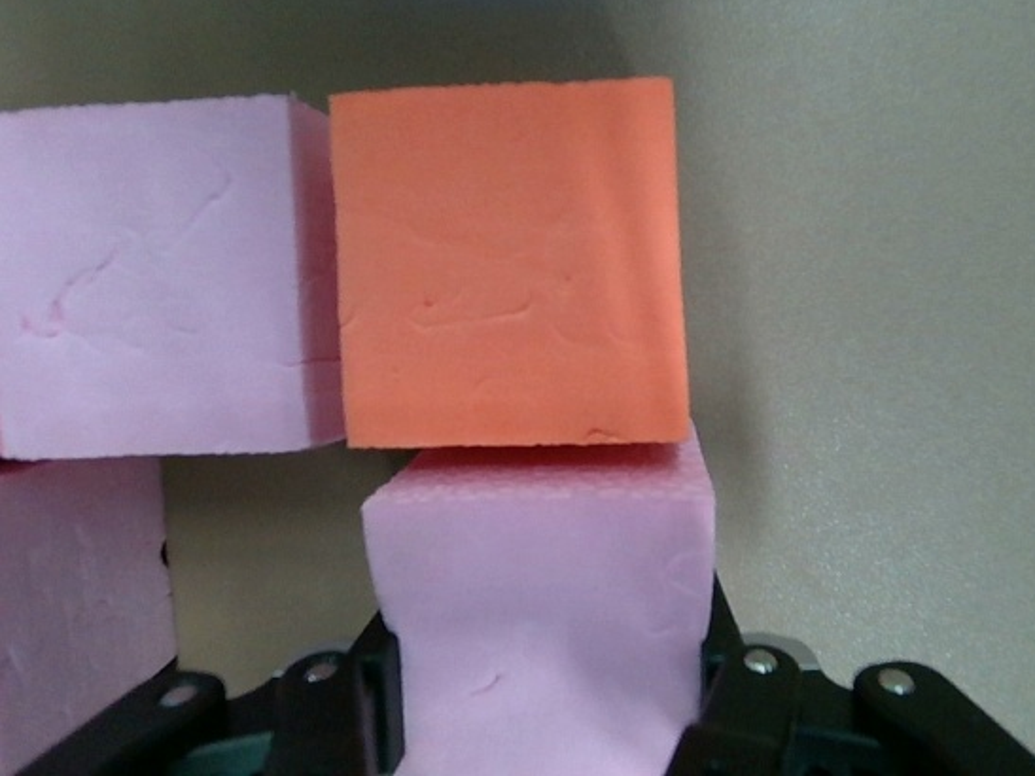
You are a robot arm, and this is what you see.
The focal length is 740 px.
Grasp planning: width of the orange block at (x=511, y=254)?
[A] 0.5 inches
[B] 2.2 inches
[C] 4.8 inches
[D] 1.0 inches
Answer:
[B] 2.2 inches
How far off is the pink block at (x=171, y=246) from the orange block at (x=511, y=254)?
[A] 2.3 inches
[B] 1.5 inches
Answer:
[A] 2.3 inches
